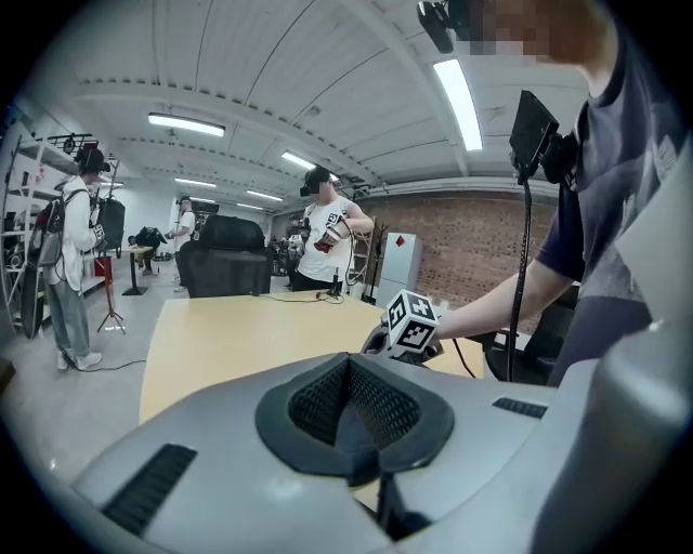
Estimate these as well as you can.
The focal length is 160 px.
Input: How far away from the viewer does the spot at pixel (410, 307) sit? Answer in a sentence.
Output: The scene depth at the spot at pixel (410, 307) is 0.25m.
Input: what depth is the spot at pixel (497, 278) at
Answer in a sentence.
Output: The estimated depth of the spot at pixel (497, 278) from the camera is 2.10m.
Input: How far into the scene is the spot at pixel (456, 297), counting from the camera? Answer in a sentence.
Output: The scene depth at the spot at pixel (456, 297) is 2.57m.
